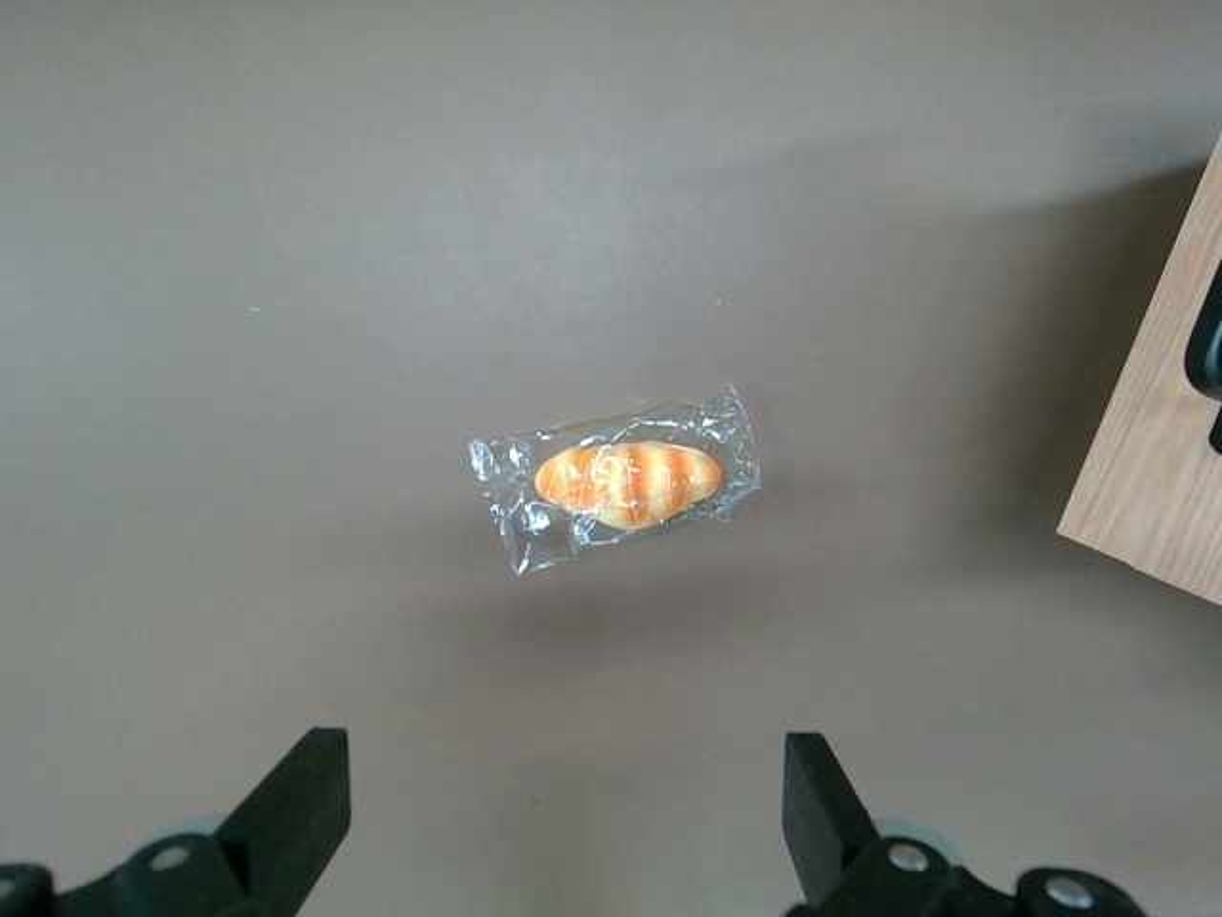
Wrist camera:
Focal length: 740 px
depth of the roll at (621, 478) 503 millimetres
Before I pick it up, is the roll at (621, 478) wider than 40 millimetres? yes
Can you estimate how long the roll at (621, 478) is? 127 millimetres
